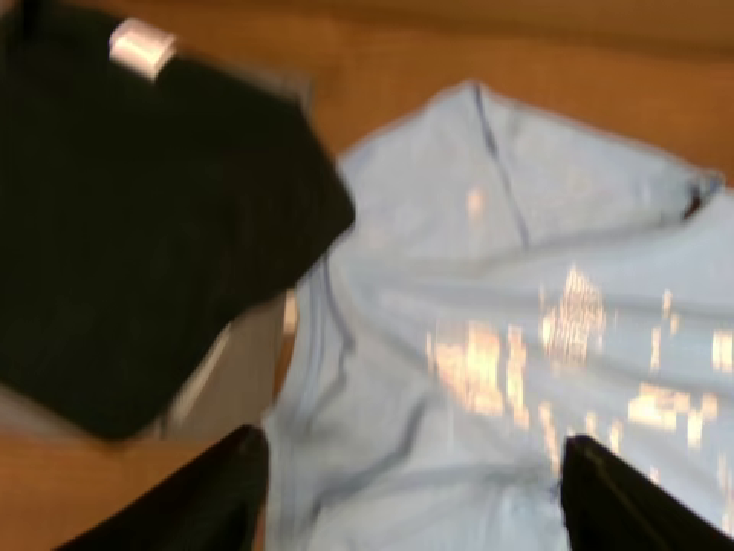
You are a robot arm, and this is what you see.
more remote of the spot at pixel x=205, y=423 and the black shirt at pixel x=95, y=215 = spot at pixel x=205, y=423
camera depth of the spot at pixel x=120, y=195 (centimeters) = 27
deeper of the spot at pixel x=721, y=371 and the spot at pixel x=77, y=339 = spot at pixel x=721, y=371
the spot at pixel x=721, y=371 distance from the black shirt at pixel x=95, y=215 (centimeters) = 47
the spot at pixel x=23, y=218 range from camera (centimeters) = 27
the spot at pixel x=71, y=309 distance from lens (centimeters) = 26
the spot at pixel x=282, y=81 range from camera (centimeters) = 37
